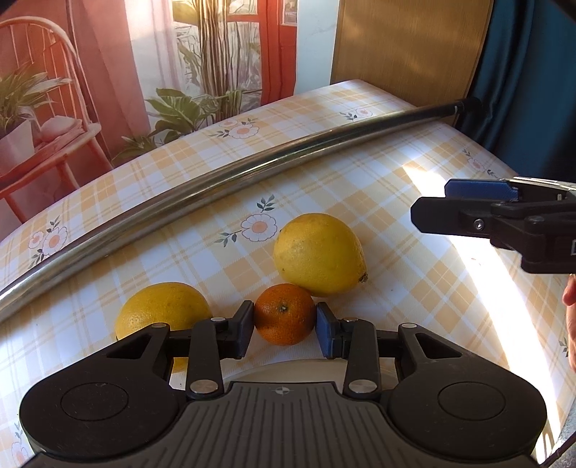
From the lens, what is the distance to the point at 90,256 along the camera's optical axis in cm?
18.7

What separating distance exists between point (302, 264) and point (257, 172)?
121 mm

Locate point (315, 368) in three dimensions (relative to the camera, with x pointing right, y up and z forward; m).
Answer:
(0.017, -0.066, 0.132)

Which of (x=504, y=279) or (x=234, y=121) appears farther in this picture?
(x=234, y=121)

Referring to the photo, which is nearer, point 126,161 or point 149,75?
point 149,75

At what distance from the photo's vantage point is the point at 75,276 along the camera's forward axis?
187 mm

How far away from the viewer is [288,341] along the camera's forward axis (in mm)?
140

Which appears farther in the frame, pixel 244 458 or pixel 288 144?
pixel 288 144

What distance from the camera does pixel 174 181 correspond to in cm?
26.4

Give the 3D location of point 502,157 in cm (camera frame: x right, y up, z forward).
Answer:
(44.4, 17.5, 39.1)

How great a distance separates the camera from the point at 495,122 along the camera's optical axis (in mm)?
416

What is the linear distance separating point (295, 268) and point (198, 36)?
54.6cm

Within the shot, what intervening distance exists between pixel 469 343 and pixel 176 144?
1.250ft

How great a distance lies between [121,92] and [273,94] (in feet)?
1.225

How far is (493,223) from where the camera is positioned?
0.091m

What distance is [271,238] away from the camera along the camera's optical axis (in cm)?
22.0

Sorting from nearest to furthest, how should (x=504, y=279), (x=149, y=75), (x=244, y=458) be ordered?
(x=244, y=458) → (x=504, y=279) → (x=149, y=75)

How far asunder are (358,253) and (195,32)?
1.819 feet

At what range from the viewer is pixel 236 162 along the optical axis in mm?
237

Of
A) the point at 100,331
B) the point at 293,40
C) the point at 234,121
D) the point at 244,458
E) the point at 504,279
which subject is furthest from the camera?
the point at 293,40

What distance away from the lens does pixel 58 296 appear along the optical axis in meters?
0.174

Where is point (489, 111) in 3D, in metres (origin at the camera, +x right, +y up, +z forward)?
(0.475, 0.305, 0.426)

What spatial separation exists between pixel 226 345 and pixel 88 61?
1.895 ft
